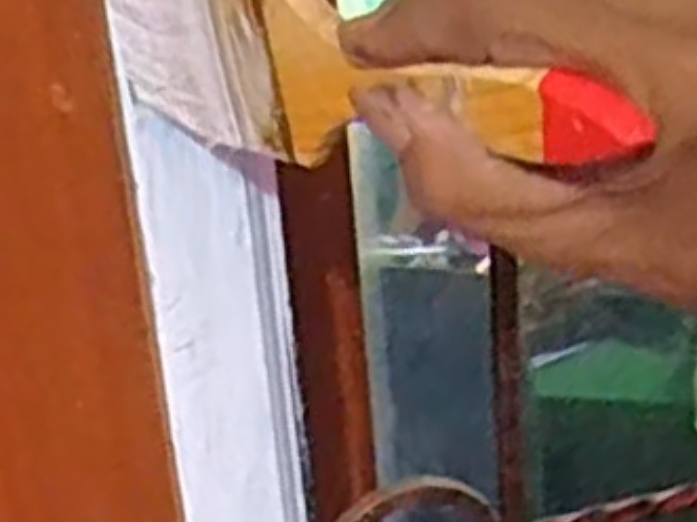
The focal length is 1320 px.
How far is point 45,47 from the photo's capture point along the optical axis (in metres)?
0.385

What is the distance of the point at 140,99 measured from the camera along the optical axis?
0.402 metres

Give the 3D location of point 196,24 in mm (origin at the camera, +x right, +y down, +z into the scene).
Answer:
(-42, -66, 364)

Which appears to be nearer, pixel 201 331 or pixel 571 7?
pixel 571 7

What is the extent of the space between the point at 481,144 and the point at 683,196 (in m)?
0.046

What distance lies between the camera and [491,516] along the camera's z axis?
0.526 metres

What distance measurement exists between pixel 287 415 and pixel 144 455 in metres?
0.052

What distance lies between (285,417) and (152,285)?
7.4cm

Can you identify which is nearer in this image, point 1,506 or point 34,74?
point 34,74

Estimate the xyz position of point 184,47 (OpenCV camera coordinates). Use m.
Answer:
(-0.047, -0.061, 0.373)

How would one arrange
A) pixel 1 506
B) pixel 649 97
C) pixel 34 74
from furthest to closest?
1. pixel 1 506
2. pixel 34 74
3. pixel 649 97

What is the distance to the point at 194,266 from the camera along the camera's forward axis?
0.428 m

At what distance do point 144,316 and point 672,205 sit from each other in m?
0.194

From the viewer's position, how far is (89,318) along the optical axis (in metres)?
0.420

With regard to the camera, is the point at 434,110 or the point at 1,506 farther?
the point at 1,506

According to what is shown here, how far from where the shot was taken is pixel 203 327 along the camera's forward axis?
17.18 inches

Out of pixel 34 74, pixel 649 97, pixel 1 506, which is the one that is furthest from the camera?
pixel 1 506

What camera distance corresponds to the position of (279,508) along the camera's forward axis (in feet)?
1.555

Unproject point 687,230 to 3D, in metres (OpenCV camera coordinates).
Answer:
(0.077, -0.007, 0.301)

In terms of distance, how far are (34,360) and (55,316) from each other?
1.6 cm

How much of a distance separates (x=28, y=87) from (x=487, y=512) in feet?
0.828

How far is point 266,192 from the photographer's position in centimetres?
43.5

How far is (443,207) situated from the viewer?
303 millimetres
